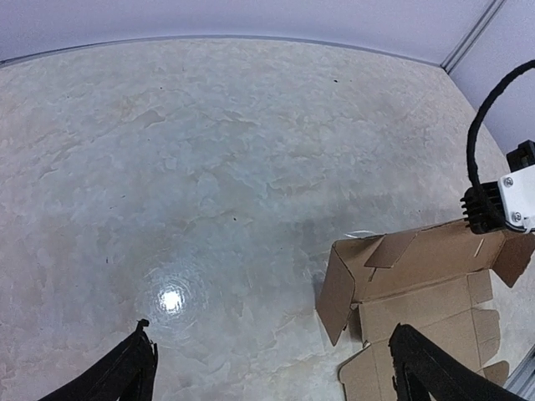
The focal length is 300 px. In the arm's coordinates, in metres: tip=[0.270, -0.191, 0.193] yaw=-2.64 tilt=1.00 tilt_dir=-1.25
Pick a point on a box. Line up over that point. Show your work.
Box: at (422, 277)
Going straight down, the gripper lands at: (219, 351)
Offset right in the image ≈ 0.225 m
Offset up in the image ≈ 0.068 m
Image right, in the arm's axes = (cos(yaw), sin(yaw)) = (cos(-2.64), sin(-2.64)) = (-0.877, -0.481)
Image up, in the arm's axes = (-sin(yaw), cos(yaw)) = (0.481, -0.877)
Move = offset right × image right + offset up × image up = 0.225 × (-0.877, -0.481) + 0.068 × (0.481, -0.877) = (-0.165, -0.168) m
Target = tip + move = (0.270, -0.191) + (-0.165, -0.168) = (0.105, -0.359) m
Length of the move = √((-0.165)² + (-0.168)²) = 0.235 m
Lined up before moving (within 0.02 m)? 0.235 ≥ 0.02, so no
